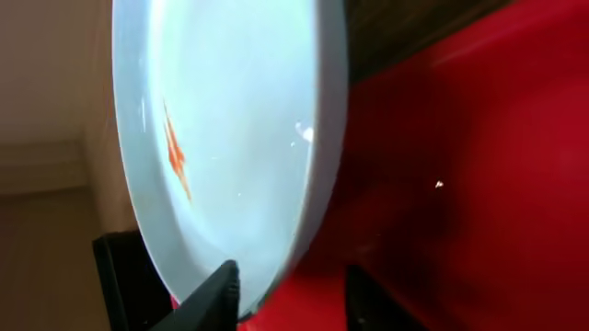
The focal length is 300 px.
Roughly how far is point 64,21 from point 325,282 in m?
0.409

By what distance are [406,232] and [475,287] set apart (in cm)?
2.2

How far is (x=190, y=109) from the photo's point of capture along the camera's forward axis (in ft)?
0.469

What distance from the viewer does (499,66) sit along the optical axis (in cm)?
6.5

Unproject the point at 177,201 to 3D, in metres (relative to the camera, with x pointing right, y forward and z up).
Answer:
(-0.063, 0.163, -0.021)

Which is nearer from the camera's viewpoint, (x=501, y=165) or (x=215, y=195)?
(x=501, y=165)

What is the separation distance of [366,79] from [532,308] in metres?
0.071

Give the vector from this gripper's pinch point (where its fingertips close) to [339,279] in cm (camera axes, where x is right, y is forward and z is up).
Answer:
(1.8, 1.8, -0.9)

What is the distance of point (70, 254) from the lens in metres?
0.639

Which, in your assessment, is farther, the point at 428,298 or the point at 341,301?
the point at 341,301

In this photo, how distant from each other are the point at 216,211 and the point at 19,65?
43.6cm

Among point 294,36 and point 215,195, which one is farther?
point 215,195

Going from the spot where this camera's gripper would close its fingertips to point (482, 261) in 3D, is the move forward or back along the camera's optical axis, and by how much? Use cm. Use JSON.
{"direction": "back", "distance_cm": 2.0}

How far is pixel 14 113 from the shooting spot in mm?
489

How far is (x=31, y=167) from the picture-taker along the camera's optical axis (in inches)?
24.32

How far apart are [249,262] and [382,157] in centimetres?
6.3

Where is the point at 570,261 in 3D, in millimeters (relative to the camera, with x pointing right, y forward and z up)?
(58, 62, -20)

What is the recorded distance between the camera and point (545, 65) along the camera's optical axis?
0.195 feet

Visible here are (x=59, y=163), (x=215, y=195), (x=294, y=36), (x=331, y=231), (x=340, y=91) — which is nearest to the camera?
(x=340, y=91)

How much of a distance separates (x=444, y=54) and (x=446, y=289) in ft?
0.206

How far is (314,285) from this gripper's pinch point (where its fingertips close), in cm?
3.5

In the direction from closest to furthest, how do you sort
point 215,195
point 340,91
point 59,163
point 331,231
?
1. point 340,91
2. point 331,231
3. point 215,195
4. point 59,163

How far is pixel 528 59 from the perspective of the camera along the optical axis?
61 millimetres

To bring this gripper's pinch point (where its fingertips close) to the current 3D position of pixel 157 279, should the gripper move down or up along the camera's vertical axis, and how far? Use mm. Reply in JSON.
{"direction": "down", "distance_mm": 82}

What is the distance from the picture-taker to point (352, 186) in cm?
10.1

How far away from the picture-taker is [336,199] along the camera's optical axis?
4.25 inches

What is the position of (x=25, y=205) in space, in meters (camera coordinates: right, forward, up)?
(-0.565, 0.627, -0.087)
